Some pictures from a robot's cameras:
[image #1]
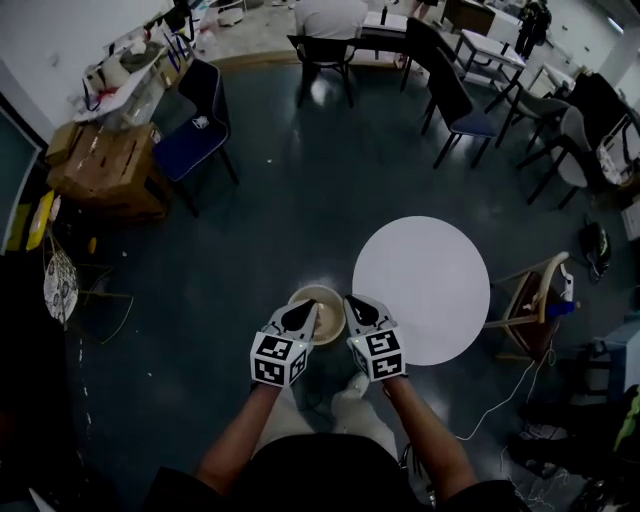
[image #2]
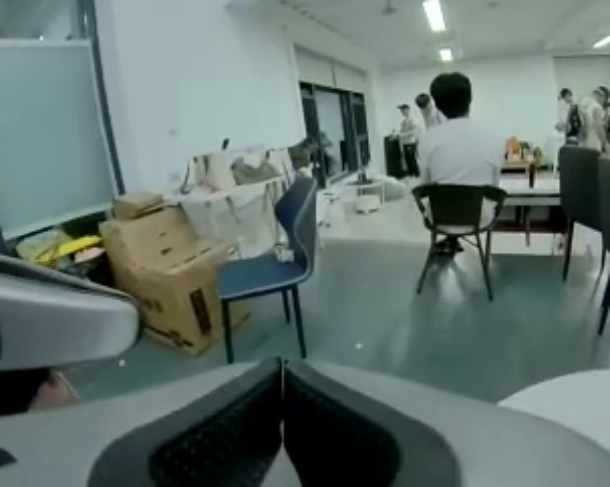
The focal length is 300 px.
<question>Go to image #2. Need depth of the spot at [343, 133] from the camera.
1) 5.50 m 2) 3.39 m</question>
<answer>1) 5.50 m</answer>
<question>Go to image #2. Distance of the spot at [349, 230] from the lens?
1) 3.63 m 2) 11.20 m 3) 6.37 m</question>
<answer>1) 3.63 m</answer>
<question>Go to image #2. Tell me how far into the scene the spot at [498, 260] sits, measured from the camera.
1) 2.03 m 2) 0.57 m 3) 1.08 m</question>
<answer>1) 2.03 m</answer>
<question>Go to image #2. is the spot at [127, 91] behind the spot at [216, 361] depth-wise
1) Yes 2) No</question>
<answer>1) Yes</answer>
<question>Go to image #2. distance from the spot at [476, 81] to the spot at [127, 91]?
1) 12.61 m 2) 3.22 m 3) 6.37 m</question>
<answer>3) 6.37 m</answer>
